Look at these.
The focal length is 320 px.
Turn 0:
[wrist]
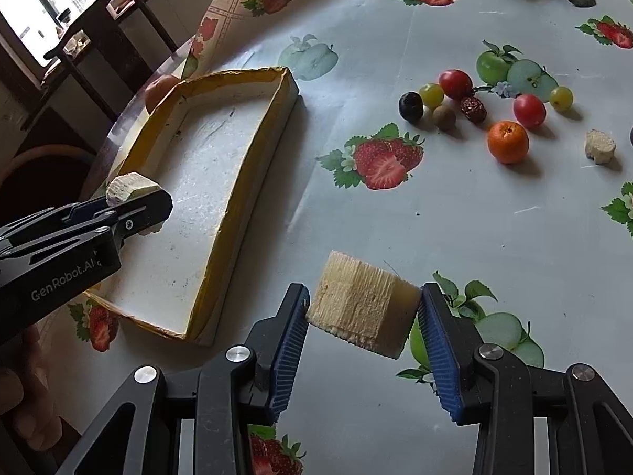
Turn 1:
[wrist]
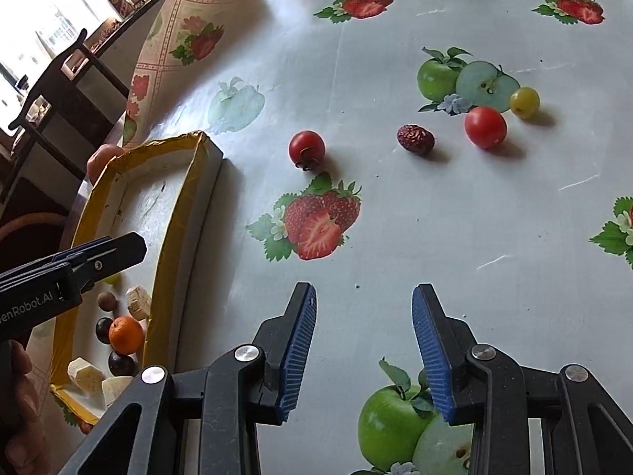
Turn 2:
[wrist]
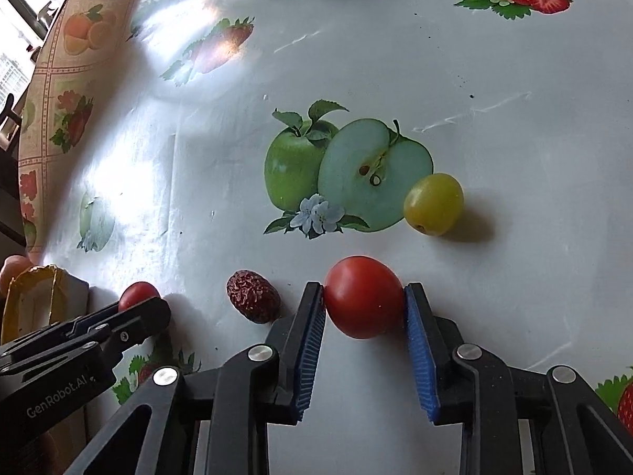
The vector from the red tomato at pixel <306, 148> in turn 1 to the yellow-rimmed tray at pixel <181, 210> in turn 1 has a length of 4.6 in.
